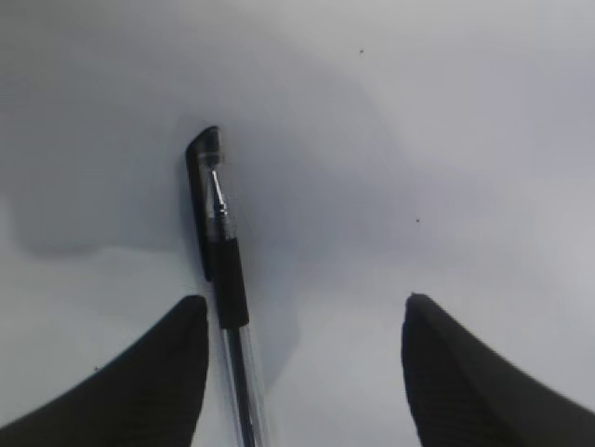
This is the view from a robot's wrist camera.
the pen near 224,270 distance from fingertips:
5 cm
